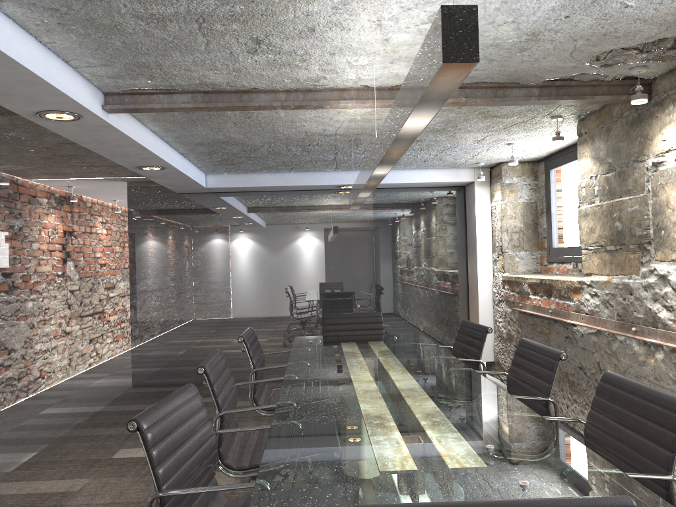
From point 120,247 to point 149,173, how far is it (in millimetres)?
1395

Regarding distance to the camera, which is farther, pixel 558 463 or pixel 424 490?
pixel 558 463

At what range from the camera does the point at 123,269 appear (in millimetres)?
5989

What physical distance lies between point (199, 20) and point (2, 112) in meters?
1.48

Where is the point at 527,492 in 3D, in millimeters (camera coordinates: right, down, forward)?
(434, 545, 1337)

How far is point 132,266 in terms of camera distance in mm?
6168

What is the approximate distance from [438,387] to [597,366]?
1.79m

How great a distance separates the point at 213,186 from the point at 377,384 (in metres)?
3.76

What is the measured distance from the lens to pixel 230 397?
2.65 metres

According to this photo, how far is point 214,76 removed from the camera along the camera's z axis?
2806mm

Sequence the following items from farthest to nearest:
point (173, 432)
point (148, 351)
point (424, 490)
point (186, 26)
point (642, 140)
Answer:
point (148, 351) → point (642, 140) → point (186, 26) → point (173, 432) → point (424, 490)

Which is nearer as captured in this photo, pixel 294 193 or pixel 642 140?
pixel 642 140

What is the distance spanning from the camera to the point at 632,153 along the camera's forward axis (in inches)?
129

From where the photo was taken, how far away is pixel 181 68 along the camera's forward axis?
2682 millimetres

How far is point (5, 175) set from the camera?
147 inches

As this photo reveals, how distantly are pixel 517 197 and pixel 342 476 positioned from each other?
4593 mm

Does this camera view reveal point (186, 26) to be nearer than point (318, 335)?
Yes

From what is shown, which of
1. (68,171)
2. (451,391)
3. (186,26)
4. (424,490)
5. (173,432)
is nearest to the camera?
(424,490)

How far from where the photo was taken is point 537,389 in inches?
101

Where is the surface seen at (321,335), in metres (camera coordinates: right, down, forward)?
(-0.18, 0.87, 6.23)

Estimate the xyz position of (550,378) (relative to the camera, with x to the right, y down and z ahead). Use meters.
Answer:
(0.90, 0.53, 2.48)

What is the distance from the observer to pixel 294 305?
6224 mm

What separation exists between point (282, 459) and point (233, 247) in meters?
4.74
